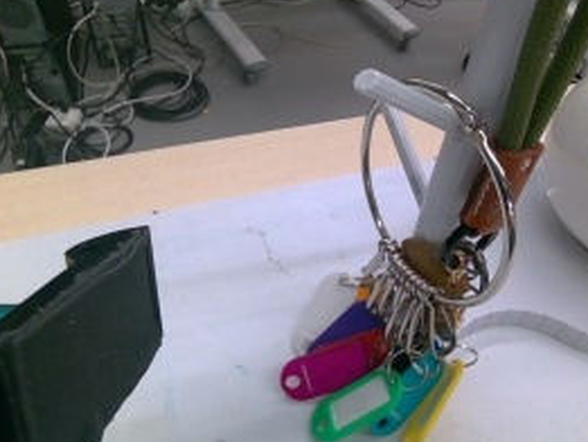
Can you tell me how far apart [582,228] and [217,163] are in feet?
0.806

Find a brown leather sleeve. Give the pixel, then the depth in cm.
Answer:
(512, 177), 15.1 cm

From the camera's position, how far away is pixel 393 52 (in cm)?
169.5

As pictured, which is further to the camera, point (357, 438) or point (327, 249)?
point (327, 249)

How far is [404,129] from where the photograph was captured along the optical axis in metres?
0.210

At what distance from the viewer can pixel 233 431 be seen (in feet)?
0.738

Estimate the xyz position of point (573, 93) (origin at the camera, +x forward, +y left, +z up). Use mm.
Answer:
(261, -158, 72)

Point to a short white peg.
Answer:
(402, 91)

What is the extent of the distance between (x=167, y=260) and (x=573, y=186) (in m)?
0.228

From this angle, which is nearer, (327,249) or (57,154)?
(327,249)

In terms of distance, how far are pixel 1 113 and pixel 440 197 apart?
1.449m

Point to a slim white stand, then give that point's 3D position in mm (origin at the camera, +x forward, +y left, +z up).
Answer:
(494,64), at (137, -58, 46)

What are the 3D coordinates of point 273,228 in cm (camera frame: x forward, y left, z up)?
(30.4, 1.2, -0.5)

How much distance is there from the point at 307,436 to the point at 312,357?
0.035m

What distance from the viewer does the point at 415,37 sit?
5.571 feet

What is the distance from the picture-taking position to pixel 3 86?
1.302 meters

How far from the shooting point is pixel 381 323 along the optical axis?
0.232m

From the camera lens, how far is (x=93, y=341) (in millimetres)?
70

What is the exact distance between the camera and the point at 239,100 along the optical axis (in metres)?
1.474
